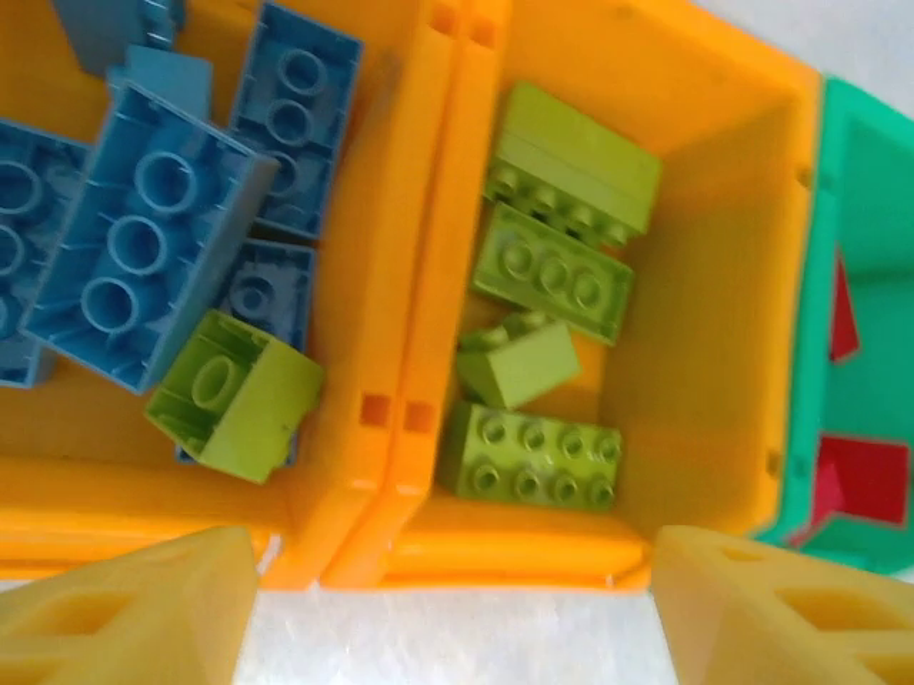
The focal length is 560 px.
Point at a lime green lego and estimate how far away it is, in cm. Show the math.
Pixel: (233, 398)
Edge pixels: (199, 462), (270, 337)
Size in pixels = √((270 − 199)² + (462 − 337)²) = 144 px
True size ≈ 3.1 cm
Distance = focal length × true size / size in pixels = 560 × 3.1 / 144 = 12.1 cm
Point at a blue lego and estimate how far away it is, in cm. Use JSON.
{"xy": [163, 210], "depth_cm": 12.4}
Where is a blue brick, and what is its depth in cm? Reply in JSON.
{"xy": [39, 163], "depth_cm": 14.1}
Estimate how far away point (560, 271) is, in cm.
21.2
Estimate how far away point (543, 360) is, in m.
0.184
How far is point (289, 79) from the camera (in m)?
0.167
